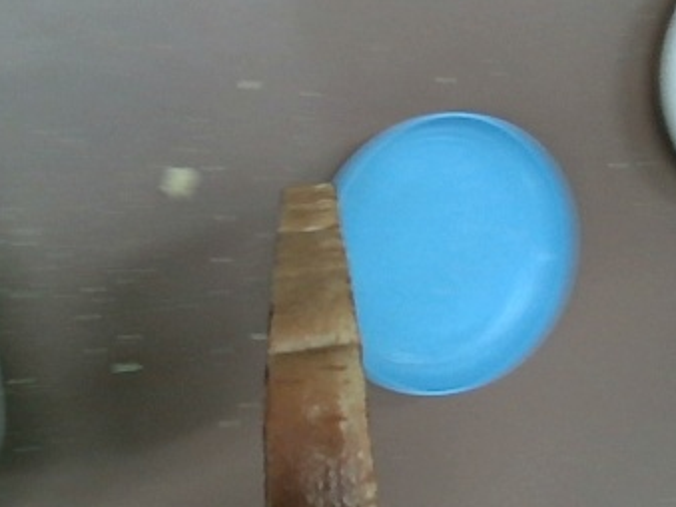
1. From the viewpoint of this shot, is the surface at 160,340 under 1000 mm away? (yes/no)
Yes.
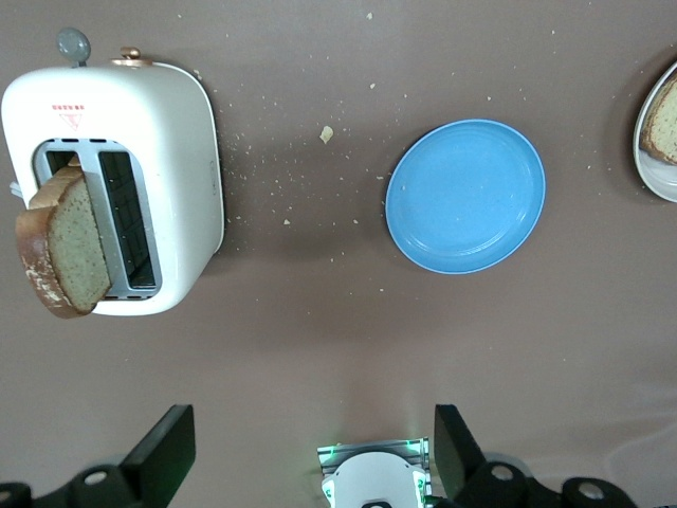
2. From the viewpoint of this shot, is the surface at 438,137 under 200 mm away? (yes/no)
No.
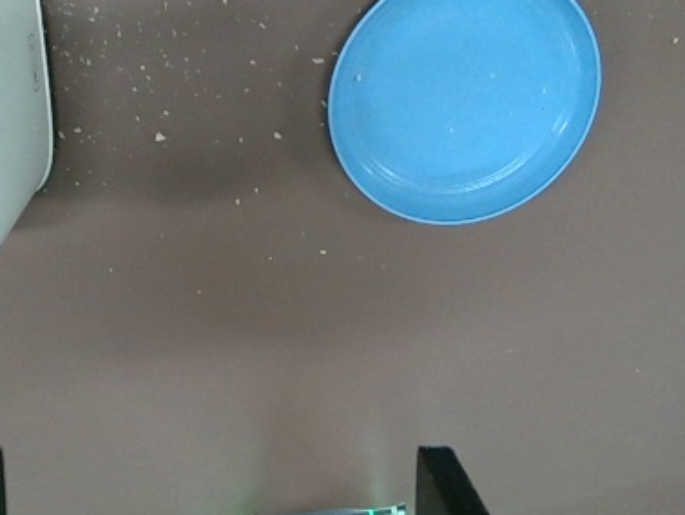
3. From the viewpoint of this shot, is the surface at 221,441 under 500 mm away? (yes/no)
No.
